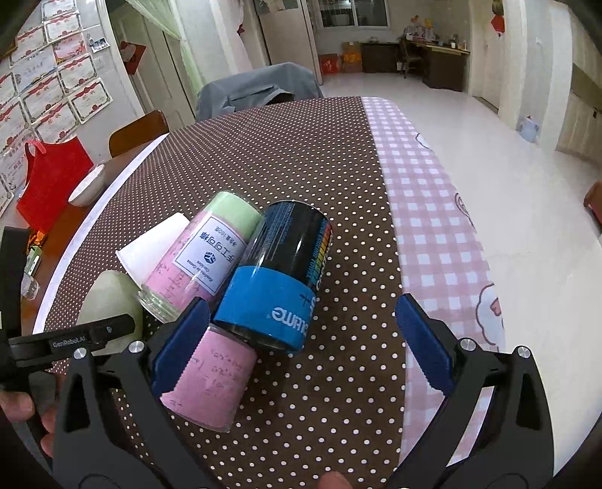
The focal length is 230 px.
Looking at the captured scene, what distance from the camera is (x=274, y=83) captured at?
2.381 ft

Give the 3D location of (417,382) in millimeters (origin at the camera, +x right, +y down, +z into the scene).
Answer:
(86, 113, 131)

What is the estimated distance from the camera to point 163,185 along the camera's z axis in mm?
393

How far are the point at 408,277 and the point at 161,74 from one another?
256.0 centimetres

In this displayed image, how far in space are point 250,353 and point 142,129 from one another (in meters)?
1.058

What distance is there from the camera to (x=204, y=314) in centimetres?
10.3

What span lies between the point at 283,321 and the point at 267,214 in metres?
0.090

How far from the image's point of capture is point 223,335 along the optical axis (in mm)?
137

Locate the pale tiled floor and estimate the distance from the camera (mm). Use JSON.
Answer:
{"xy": [470, 124], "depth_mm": 1792}

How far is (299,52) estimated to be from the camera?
2.751 meters

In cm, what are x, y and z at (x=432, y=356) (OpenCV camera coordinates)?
(4.9, 4.7, 6.9)

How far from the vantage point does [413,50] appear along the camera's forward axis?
272.2cm

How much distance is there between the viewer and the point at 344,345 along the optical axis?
0.541 ft

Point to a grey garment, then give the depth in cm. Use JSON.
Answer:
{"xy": [256, 90], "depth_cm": 74.4}

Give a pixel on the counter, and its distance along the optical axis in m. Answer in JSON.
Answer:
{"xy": [301, 158], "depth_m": 0.346}

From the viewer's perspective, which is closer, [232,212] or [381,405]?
[381,405]

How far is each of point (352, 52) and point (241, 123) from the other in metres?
4.405

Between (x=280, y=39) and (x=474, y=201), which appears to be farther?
(x=280, y=39)

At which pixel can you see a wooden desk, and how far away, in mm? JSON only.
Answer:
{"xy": [440, 64], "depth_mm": 2318}

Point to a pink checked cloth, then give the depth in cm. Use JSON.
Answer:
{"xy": [425, 196], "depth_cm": 25.3}

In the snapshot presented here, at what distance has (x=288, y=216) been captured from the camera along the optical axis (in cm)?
17.9

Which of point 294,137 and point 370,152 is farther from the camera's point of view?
point 294,137
